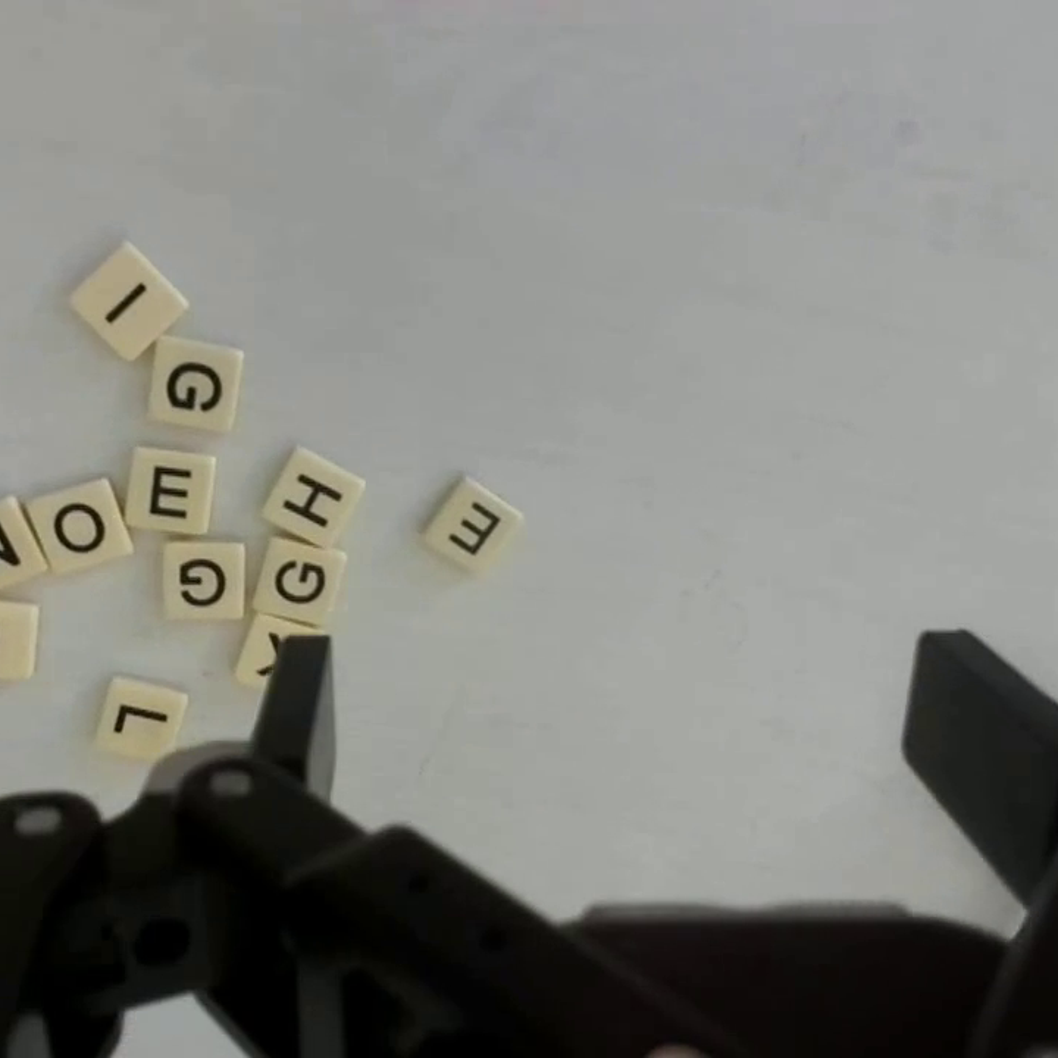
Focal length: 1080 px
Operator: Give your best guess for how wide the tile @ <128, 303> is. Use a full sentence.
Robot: The width of the tile @ <128, 303> is 18 mm.
